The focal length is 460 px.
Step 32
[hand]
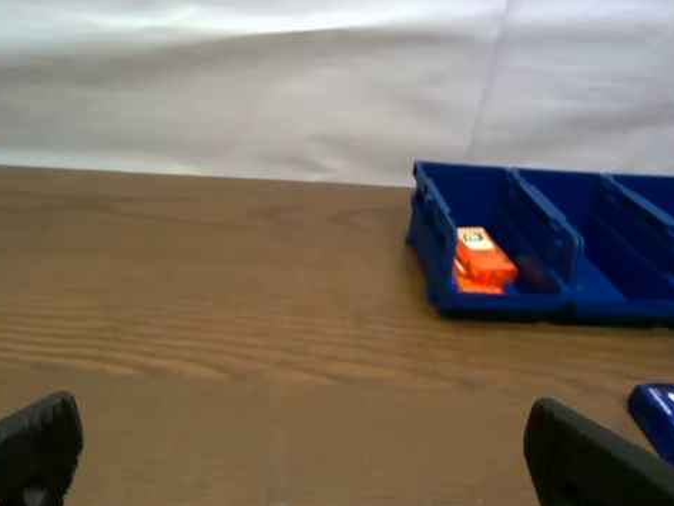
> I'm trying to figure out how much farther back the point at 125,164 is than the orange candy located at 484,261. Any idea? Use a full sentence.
The front-to-back separation from the orange candy located at 484,261 back to the point at 125,164 is 18.9 centimetres.
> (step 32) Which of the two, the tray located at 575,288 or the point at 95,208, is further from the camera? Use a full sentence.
Between the tray located at 575,288 and the point at 95,208, the one lying at greater depth is the point at 95,208.
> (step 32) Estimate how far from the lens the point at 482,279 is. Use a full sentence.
The camera sees the point at 482,279 at a depth of 39.6 centimetres.
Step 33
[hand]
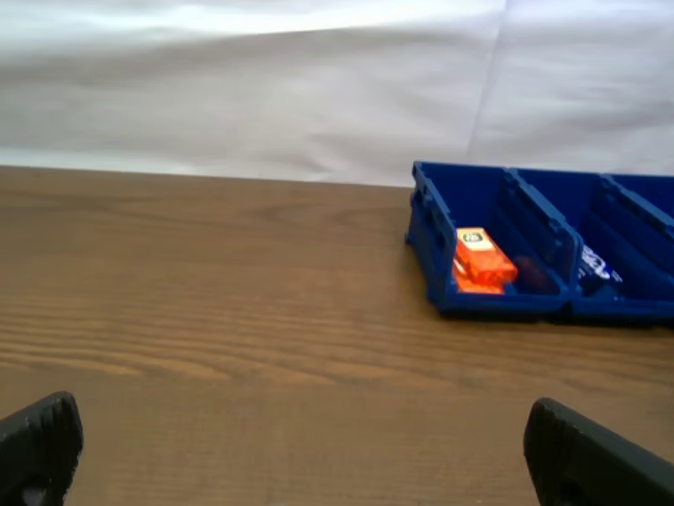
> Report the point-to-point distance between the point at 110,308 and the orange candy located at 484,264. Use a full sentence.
Going straight from the point at 110,308 to the orange candy located at 484,264 covers 31.1 centimetres.
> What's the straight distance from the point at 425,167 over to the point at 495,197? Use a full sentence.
Taking depth into account, the point at 425,167 and the point at 495,197 are 8.0 centimetres apart.
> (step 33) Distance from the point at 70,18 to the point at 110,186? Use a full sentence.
The Euclidean distance from the point at 110,186 to the point at 70,18 measures 19.4 centimetres.
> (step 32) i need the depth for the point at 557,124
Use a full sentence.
The estimated depth of the point at 557,124 from the camera is 59.6 centimetres.
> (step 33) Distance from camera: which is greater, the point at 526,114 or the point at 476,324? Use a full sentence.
Between the point at 476,324 and the point at 526,114, the one that lies farther from the camera is the point at 526,114.
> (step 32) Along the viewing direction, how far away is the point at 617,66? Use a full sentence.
The distance between the camera and the point at 617,66 comes out to 56.5 centimetres.
